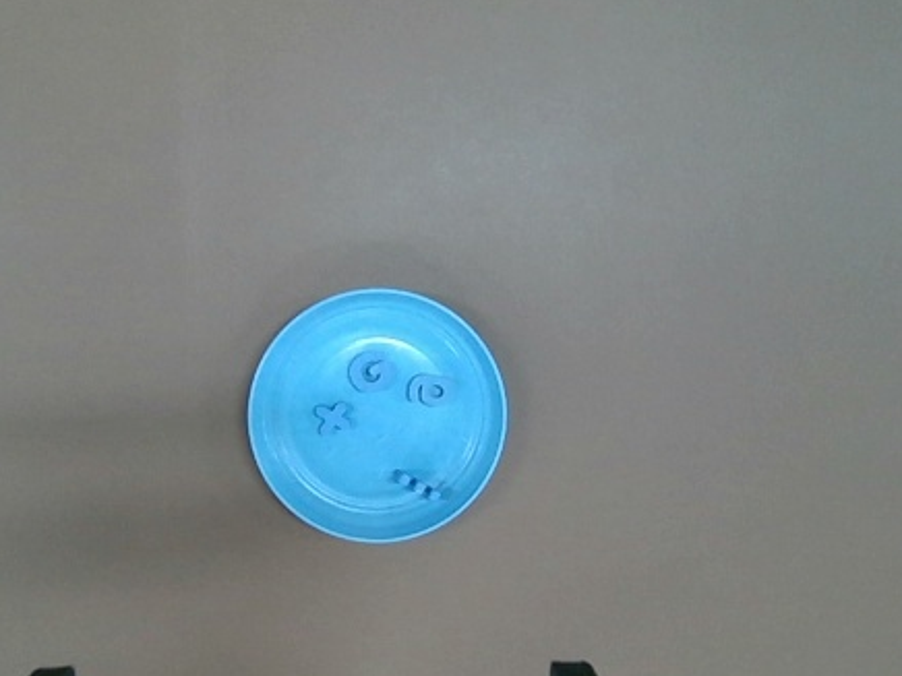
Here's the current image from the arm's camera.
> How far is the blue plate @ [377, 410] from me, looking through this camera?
0.631 meters.
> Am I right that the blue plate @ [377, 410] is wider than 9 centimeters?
Yep.
